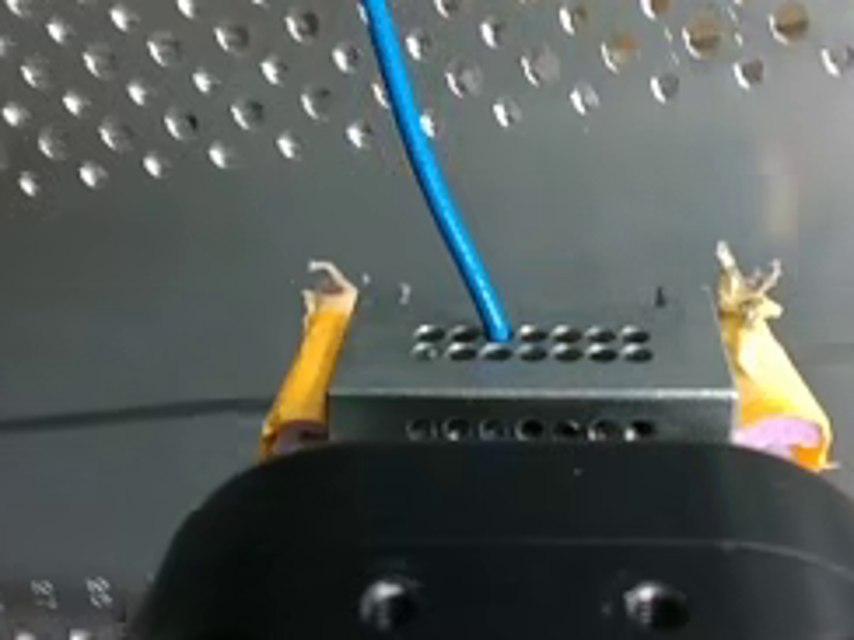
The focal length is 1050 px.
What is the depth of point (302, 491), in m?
0.085
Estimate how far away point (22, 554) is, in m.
0.355
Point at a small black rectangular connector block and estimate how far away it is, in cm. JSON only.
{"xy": [596, 375], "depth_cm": 10.9}
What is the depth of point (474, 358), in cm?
11.2
